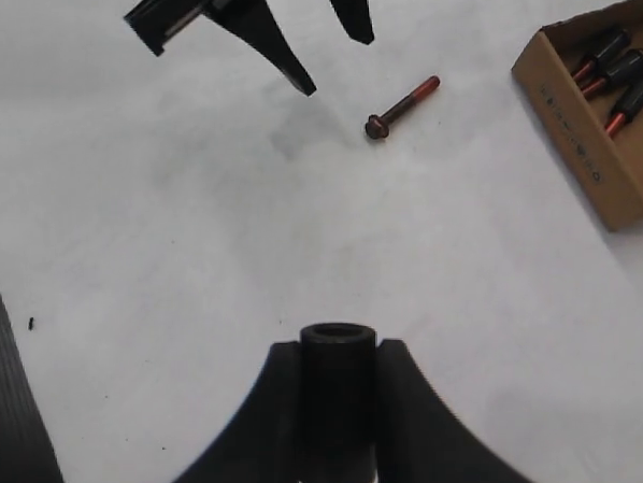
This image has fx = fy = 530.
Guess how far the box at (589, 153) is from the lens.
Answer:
Around 34.5 centimetres
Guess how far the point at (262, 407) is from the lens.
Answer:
Around 9.1 centimetres
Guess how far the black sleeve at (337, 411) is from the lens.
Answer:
Around 10.6 centimetres
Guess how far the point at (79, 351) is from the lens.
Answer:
Around 35.2 centimetres
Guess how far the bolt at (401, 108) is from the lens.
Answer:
Around 37.4 centimetres
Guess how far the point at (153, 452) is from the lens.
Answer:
Around 33.9 centimetres
